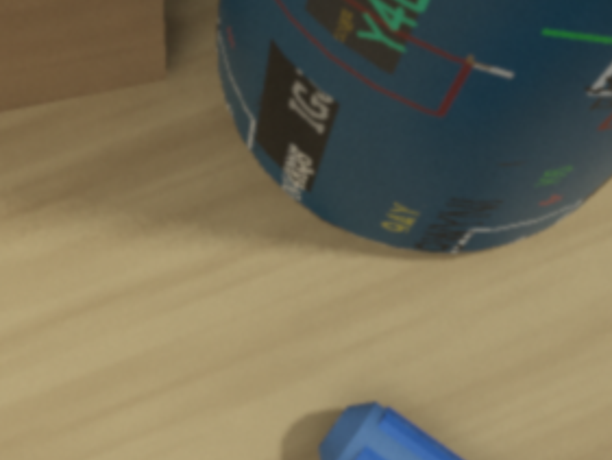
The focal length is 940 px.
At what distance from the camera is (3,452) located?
0.464 feet

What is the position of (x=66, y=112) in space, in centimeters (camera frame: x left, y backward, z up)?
(4.1, -16.2, 2.0)

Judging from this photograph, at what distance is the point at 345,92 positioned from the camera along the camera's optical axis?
118 millimetres

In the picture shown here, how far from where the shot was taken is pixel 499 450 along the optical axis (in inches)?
5.95

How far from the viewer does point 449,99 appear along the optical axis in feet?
0.36

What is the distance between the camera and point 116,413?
146 mm

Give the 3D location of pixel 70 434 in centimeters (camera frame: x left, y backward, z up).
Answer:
(3.7, -14.4, -3.2)

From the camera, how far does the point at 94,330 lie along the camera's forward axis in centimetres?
15.0

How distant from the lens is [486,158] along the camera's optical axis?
0.12m

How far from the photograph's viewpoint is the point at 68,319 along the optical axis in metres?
0.15

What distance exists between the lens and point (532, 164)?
123mm
